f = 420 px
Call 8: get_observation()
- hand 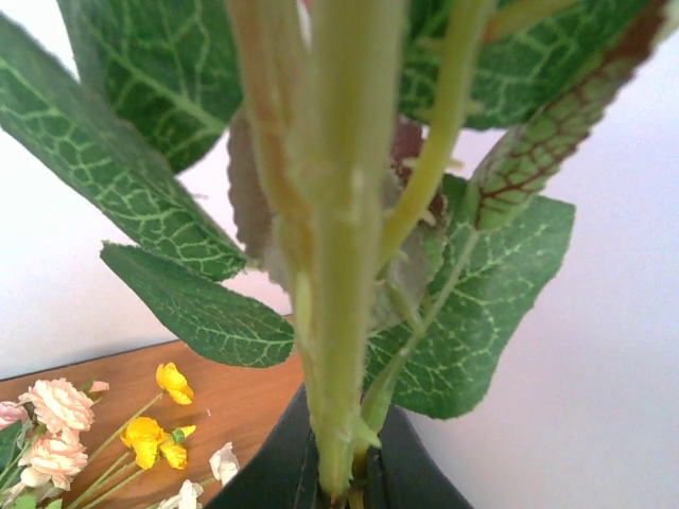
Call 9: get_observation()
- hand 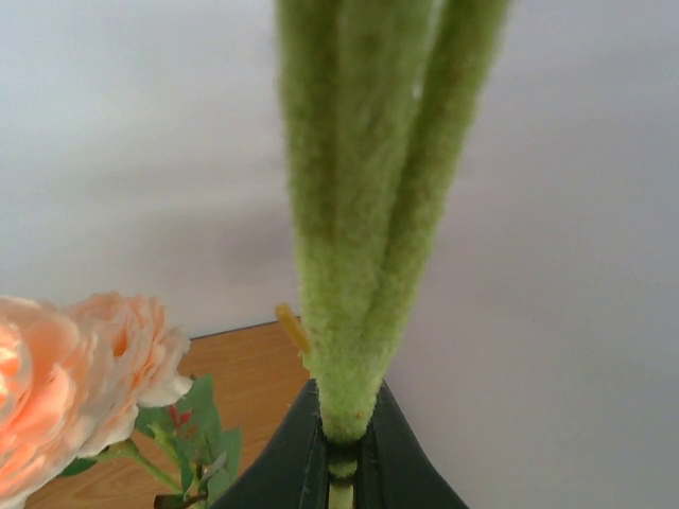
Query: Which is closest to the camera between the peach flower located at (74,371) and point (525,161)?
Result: the peach flower located at (74,371)
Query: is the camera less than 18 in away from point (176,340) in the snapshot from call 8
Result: no
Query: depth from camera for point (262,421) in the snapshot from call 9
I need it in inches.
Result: 22.8 in
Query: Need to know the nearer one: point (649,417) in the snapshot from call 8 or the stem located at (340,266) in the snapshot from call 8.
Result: the stem located at (340,266) in the snapshot from call 8
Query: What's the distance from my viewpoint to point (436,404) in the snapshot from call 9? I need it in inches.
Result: 18.5 in
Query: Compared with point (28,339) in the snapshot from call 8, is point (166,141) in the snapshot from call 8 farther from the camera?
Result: no
